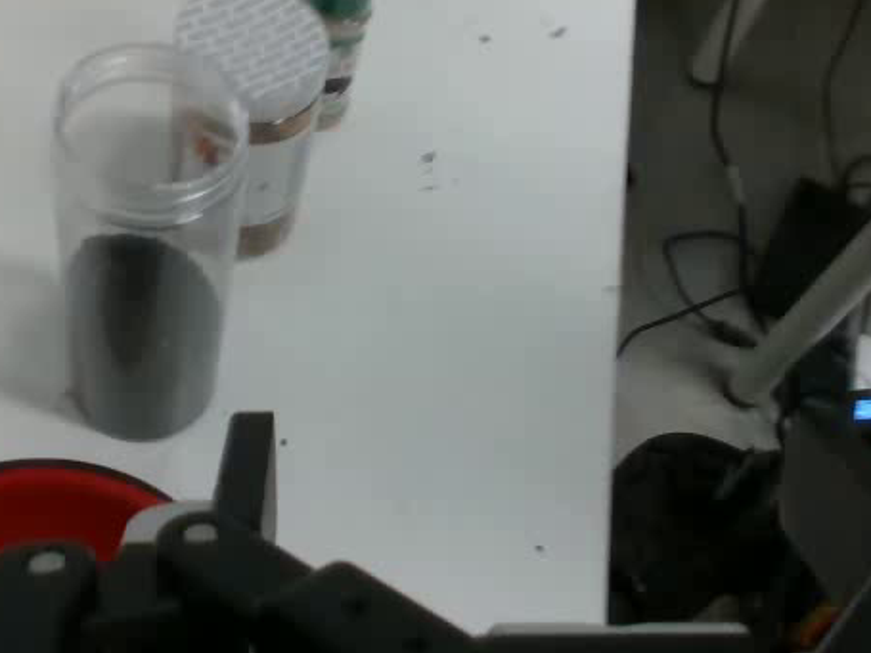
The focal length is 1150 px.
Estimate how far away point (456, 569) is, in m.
0.49
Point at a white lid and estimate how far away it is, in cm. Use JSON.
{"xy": [267, 39], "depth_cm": 46.7}
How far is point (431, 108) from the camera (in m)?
0.62
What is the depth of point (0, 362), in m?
0.50
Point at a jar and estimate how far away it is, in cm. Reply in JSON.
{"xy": [152, 123], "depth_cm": 39.3}
